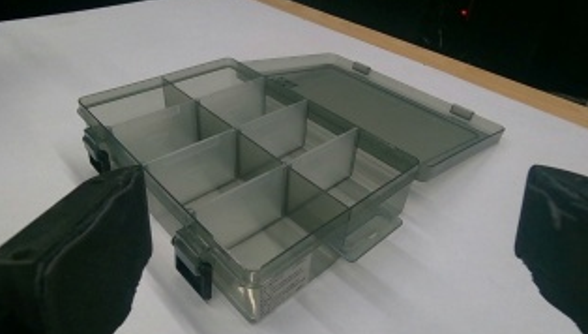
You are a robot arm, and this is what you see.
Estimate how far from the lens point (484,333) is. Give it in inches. 8.0 inches
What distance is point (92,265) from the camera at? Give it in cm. 6.4 centimeters
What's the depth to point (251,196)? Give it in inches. 8.8 inches
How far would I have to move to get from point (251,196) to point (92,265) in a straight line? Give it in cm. 15.9 centimeters
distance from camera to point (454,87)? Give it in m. 0.427 meters
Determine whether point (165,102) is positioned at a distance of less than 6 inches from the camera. no
